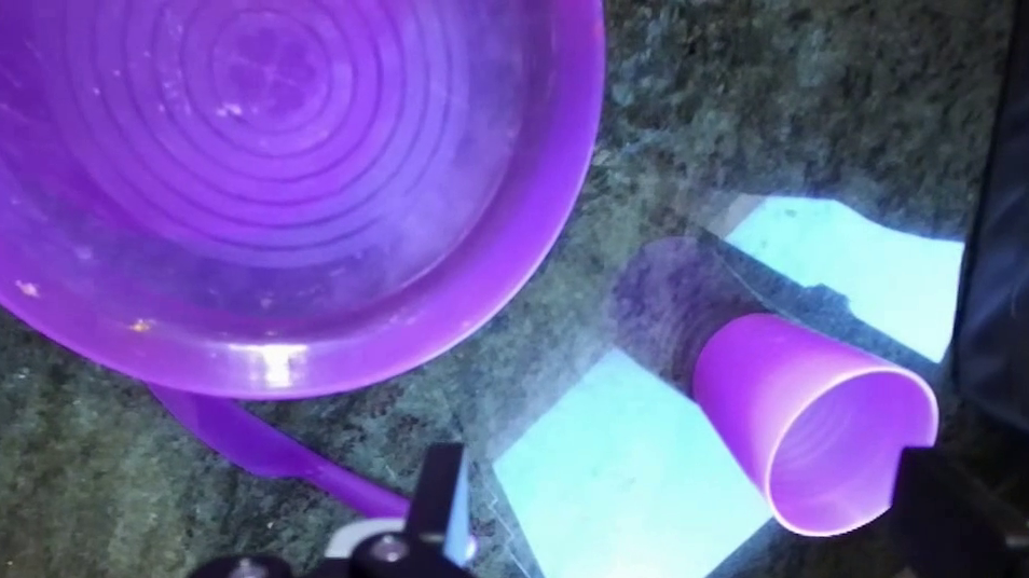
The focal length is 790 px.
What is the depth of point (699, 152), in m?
0.323
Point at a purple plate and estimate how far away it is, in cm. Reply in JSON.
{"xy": [263, 217], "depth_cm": 23.9}
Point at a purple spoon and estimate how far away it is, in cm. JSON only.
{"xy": [274, 448], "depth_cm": 32.4}
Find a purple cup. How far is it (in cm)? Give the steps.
Pixel: (749, 379)
Edge pixels: (769, 505), (841, 341)
Apparent span = √((841 - 769)² + (505 - 341)²) = 179 px
Actual span ≈ 7.5 cm
Distance = focal length × actual span / apparent span = 790 × 7.5 / 179 = 33.1 cm
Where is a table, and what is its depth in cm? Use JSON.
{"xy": [103, 476], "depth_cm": 31.1}
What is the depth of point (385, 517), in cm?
35.3
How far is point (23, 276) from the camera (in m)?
0.214
